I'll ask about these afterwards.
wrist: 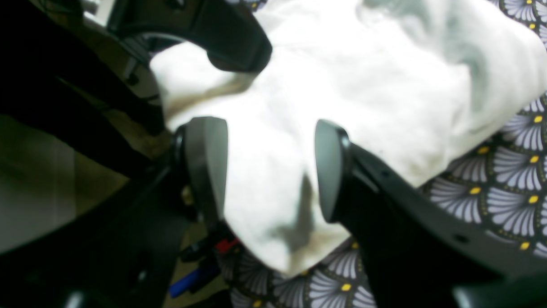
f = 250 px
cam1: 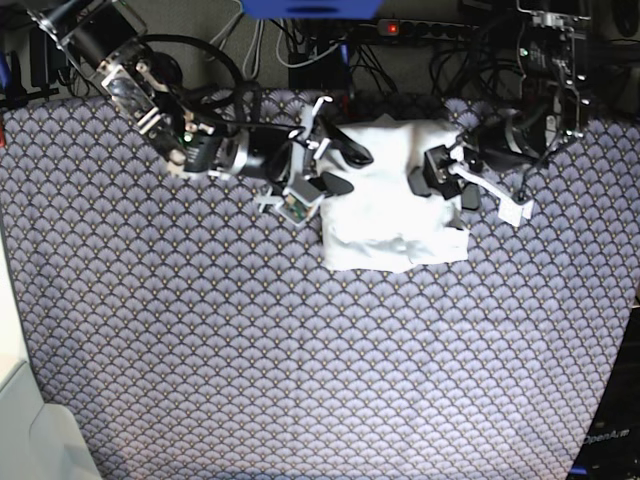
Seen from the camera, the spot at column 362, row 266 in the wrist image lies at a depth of 156 mm.
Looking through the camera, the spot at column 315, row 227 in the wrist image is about 138 mm away.
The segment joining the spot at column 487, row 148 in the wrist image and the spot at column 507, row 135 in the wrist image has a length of 14 mm.
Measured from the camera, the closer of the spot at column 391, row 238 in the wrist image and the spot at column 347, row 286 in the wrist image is the spot at column 391, row 238 in the wrist image.
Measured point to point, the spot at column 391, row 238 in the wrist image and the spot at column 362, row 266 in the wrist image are 104 mm apart.
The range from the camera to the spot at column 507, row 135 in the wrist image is 157 mm.
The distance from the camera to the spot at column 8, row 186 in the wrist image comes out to 1066 mm.
